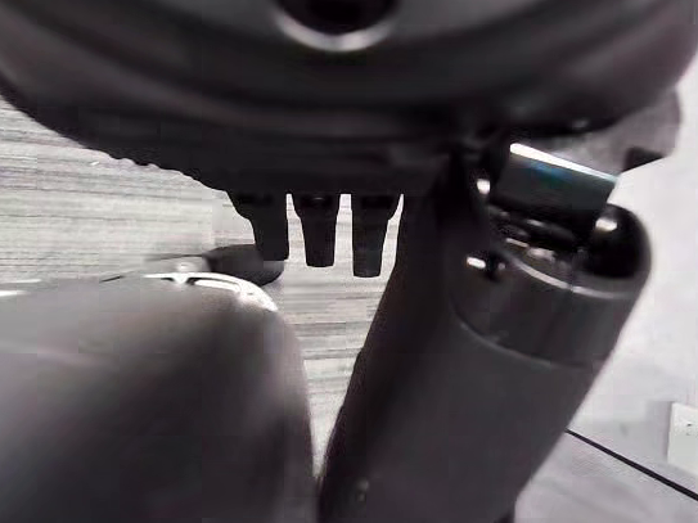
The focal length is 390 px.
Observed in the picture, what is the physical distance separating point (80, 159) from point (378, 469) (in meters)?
0.638

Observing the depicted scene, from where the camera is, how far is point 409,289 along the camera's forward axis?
60mm

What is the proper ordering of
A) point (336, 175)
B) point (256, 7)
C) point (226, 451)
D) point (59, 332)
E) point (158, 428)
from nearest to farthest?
point (256, 7) < point (336, 175) < point (158, 428) < point (226, 451) < point (59, 332)

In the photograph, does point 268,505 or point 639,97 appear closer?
point 639,97

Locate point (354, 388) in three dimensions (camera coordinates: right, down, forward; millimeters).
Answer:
(1, 26, 77)

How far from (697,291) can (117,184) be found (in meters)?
0.807

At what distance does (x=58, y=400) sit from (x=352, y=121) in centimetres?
12.2

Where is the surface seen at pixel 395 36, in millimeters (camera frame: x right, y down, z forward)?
(5, -24, 42)

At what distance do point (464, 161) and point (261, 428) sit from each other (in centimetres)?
10.4

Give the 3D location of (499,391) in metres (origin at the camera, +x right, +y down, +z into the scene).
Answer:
(0.020, 0.017, 0.050)

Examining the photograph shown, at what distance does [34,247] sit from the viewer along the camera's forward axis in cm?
54.1

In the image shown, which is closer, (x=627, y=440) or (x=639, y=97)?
(x=639, y=97)

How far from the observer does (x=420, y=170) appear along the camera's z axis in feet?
0.197

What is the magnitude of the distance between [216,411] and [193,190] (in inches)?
20.72

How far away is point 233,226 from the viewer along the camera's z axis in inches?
24.27

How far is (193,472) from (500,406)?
98mm

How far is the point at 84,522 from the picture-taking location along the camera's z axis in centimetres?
9.8

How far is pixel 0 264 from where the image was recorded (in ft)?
1.741

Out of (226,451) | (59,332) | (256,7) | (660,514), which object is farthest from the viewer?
(660,514)

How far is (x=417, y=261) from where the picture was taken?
0.196ft

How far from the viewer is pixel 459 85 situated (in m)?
0.046

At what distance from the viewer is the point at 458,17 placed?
4.0 cm
